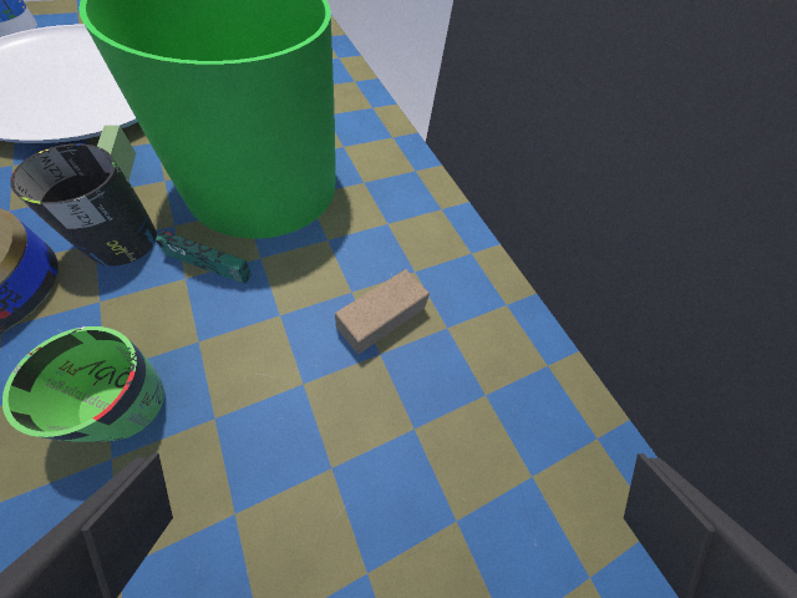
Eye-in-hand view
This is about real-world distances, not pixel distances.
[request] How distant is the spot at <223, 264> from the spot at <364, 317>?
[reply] 99mm
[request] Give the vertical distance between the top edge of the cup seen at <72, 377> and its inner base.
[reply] 39mm
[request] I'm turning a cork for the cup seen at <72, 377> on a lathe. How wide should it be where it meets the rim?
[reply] 47mm
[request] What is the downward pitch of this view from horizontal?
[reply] 58 degrees
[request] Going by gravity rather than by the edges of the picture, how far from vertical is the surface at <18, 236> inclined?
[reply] 46 degrees
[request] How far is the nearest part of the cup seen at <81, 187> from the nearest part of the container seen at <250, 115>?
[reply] 22mm
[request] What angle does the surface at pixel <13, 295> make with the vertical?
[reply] 0 degrees
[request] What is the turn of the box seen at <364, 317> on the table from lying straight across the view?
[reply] 40 degrees
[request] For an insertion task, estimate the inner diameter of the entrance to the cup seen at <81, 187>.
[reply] 47mm
